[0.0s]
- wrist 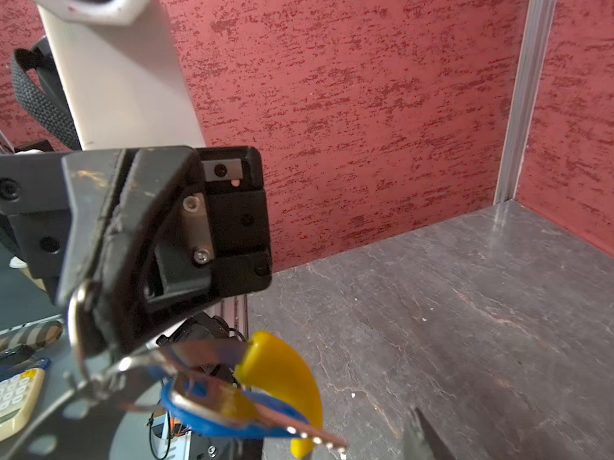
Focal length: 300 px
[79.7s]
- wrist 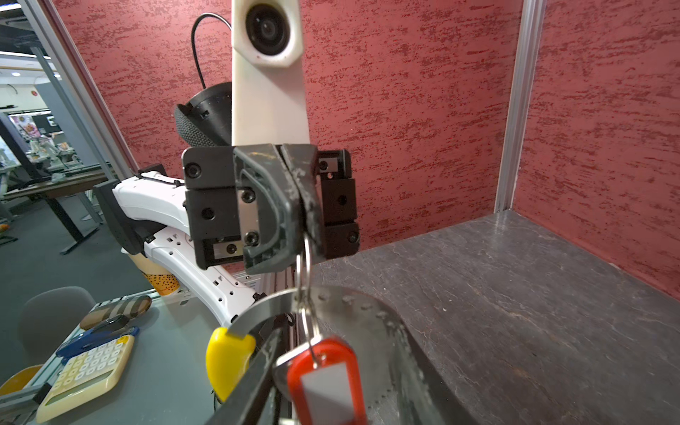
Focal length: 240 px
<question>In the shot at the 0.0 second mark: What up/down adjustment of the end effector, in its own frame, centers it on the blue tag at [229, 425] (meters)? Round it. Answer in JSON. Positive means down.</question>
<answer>{"down_m": -0.02}</answer>
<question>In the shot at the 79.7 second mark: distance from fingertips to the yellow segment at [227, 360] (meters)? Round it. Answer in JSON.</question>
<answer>{"answer_m": 0.05}</answer>
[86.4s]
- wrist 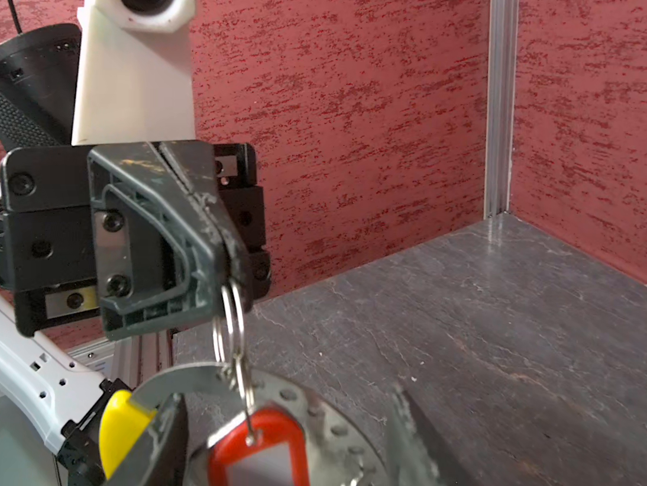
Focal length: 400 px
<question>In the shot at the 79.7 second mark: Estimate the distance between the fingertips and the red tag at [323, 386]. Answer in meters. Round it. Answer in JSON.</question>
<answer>{"answer_m": 0.02}</answer>
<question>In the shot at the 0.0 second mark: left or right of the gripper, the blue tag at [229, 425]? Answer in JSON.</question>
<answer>{"answer": "left"}</answer>
